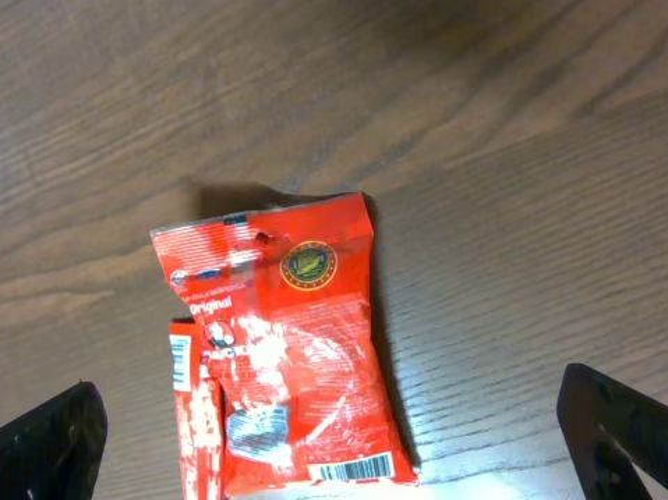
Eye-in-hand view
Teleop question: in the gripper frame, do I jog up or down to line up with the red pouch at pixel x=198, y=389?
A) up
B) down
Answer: B) down
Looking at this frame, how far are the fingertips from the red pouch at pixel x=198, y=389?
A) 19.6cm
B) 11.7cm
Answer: A) 19.6cm
